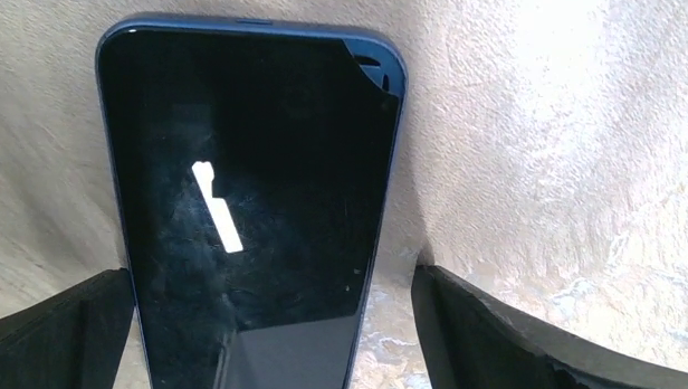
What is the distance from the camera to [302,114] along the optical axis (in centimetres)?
11.3

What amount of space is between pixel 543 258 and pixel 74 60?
14.1 cm

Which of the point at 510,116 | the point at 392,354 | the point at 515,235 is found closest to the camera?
the point at 510,116

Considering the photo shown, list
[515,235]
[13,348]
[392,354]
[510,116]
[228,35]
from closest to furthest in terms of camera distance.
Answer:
[13,348], [228,35], [510,116], [515,235], [392,354]

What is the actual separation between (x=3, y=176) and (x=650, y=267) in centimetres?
19.3

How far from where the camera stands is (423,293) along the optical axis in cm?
14.5

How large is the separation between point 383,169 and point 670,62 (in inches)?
2.72

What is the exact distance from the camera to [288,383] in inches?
6.73

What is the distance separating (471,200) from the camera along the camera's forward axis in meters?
0.137

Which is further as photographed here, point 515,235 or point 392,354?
point 392,354

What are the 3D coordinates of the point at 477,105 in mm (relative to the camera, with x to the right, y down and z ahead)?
(32, -22, 120)

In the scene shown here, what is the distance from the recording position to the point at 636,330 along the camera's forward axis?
0.565ft

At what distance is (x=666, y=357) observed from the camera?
0.181 m

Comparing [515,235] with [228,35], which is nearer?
[228,35]

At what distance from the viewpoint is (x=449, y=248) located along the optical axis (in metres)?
0.147

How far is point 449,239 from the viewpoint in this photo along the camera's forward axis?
0.476ft

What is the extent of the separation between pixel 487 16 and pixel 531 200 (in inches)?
2.14

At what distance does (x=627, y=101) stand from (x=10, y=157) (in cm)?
15.9

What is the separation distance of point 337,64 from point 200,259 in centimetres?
6.9

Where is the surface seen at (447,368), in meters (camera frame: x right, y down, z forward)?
(0.026, 0.044, 0.124)

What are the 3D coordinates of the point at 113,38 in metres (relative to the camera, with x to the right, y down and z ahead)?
(-0.051, -0.034, 0.101)

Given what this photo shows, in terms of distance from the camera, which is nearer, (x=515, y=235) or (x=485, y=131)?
(x=485, y=131)

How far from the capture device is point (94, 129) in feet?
0.390
